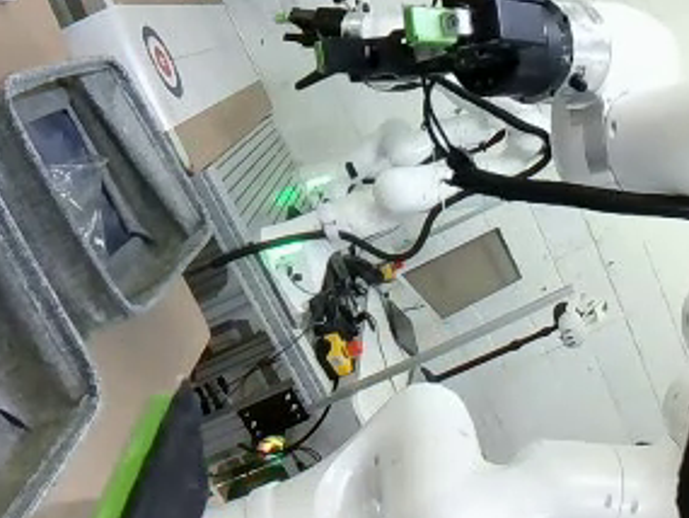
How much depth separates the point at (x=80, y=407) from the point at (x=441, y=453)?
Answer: Around 0.9 feet
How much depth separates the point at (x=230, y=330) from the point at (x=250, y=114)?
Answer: Around 1.4 feet
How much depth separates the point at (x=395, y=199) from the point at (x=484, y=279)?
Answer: Around 2.4 feet
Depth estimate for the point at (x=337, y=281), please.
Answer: Around 7.4 feet
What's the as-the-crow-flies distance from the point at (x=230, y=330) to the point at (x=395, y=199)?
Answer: Around 1.7 feet
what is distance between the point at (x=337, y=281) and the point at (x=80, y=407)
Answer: Around 5.5 feet
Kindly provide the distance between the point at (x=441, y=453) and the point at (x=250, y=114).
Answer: Around 5.9 feet
